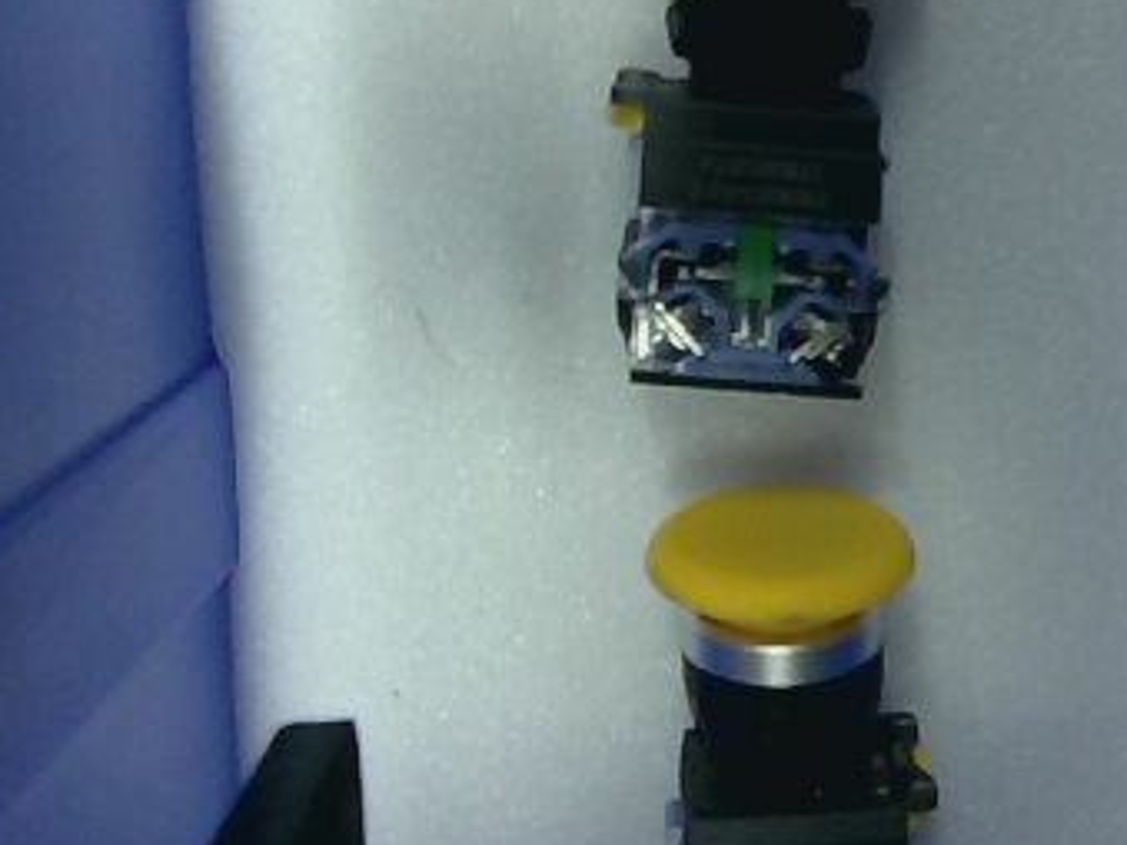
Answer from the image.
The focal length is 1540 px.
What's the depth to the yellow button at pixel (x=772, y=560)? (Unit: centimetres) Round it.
About 22 centimetres

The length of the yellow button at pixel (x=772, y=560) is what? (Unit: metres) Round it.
About 0.04 metres

